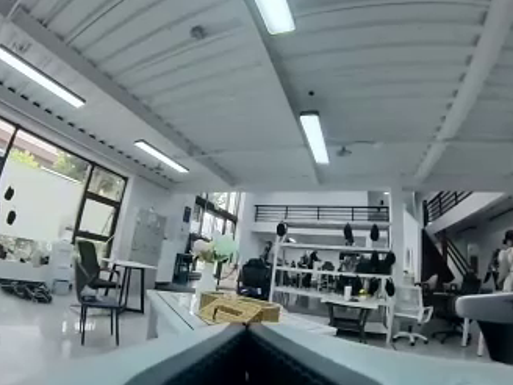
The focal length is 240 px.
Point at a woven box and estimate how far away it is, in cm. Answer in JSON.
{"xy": [236, 307], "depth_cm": 73.0}
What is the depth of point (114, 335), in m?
2.327
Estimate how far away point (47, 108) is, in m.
3.146
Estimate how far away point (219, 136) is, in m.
3.718
